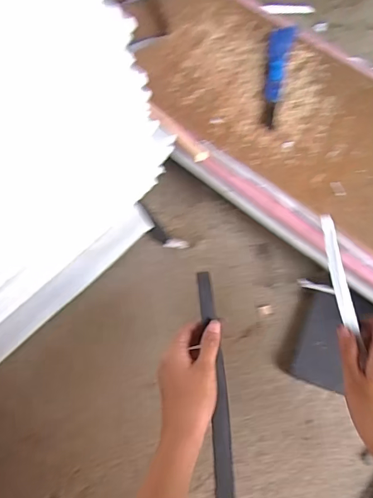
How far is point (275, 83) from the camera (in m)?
0.573
